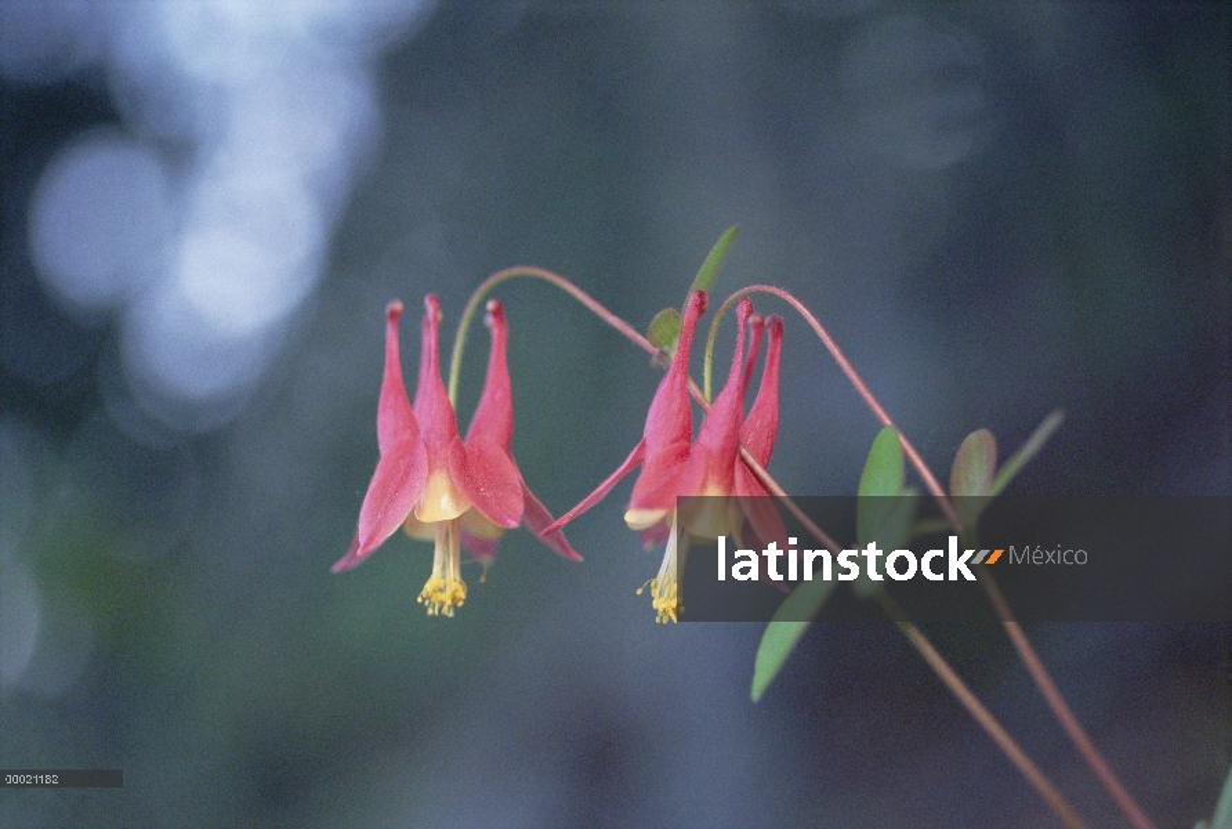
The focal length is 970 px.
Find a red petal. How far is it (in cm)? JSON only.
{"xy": [493, 435], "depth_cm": 14.1}
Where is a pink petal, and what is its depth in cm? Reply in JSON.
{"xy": [728, 406], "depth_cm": 12.1}
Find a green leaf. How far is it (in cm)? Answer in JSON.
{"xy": [883, 500], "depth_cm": 11.1}
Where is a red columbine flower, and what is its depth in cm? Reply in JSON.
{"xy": [699, 455], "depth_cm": 12.0}
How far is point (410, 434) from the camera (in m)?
0.14
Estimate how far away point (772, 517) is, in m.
0.12
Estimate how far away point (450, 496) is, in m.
0.13
